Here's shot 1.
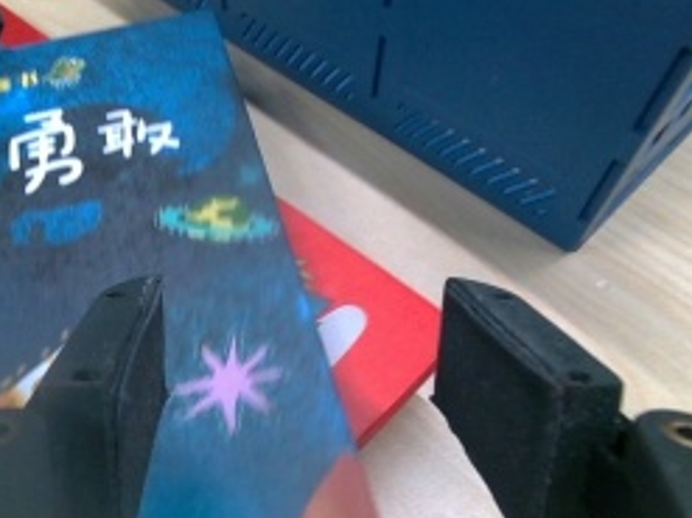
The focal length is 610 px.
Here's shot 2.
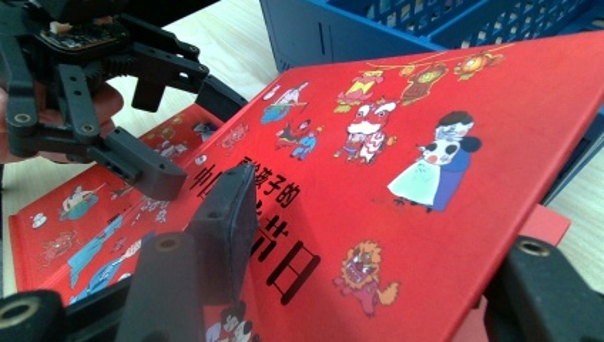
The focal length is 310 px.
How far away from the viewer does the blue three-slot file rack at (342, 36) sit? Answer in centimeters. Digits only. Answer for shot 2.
20.4
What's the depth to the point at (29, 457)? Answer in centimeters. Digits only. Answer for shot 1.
5.5
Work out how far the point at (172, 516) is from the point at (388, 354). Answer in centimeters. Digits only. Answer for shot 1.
6.8
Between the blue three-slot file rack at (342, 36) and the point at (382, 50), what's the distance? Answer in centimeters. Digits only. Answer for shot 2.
3.5
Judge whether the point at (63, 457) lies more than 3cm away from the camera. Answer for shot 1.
Yes.
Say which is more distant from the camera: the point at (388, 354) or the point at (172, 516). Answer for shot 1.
point at (388, 354)
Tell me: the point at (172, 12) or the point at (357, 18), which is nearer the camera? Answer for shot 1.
point at (357, 18)
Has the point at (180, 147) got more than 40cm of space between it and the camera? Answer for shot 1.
No.
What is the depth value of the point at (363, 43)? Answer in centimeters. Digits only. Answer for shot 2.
19.1
